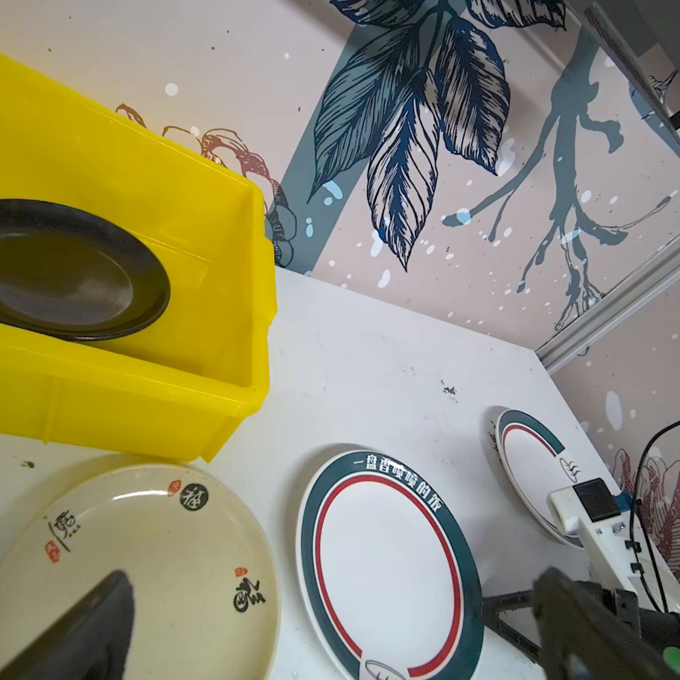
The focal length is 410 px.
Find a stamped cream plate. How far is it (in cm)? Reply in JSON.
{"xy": [158, 521], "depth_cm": 26.1}
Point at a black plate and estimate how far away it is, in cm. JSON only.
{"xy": [53, 271], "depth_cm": 32.4}
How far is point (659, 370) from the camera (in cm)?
69.3
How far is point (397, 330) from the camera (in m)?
0.58
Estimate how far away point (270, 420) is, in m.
0.36
